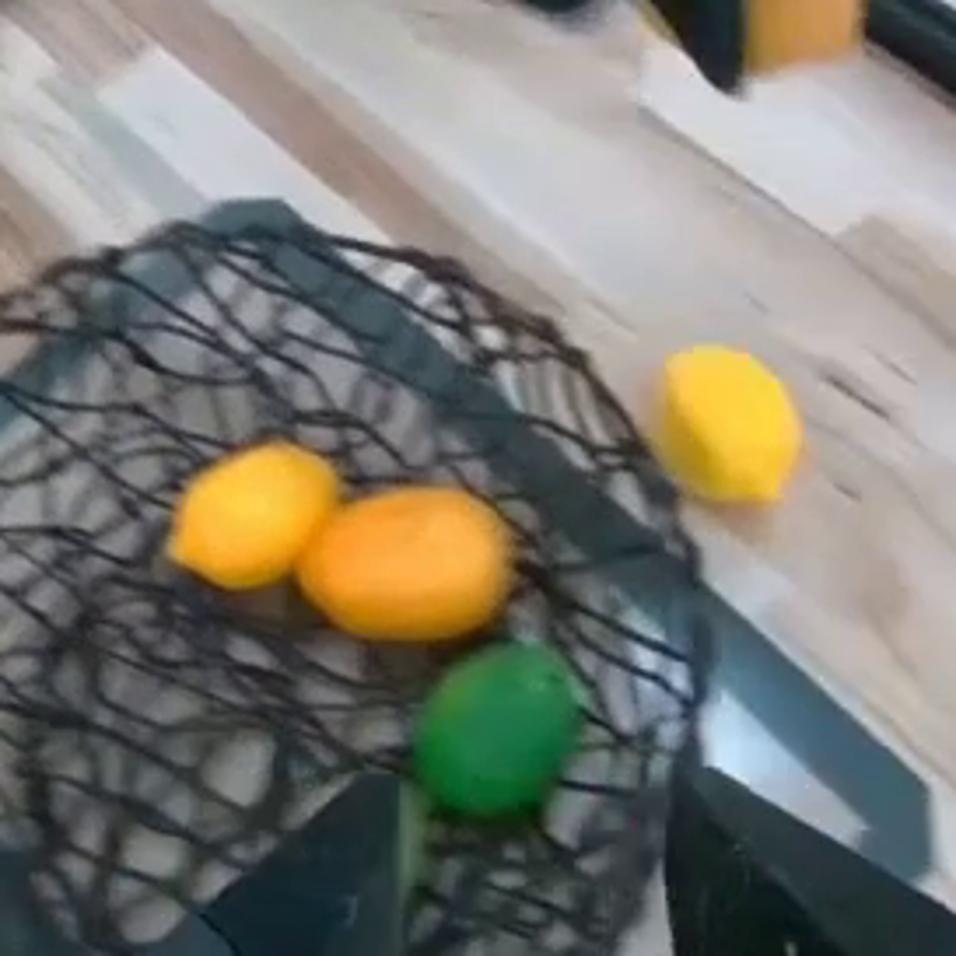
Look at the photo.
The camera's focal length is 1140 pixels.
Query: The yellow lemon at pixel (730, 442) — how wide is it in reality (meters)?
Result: approximately 0.052 metres
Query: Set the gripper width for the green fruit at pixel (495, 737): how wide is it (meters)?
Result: approximately 0.055 metres
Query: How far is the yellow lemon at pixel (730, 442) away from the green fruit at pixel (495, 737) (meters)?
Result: approximately 0.144 metres
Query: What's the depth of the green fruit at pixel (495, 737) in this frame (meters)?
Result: approximately 0.382 metres
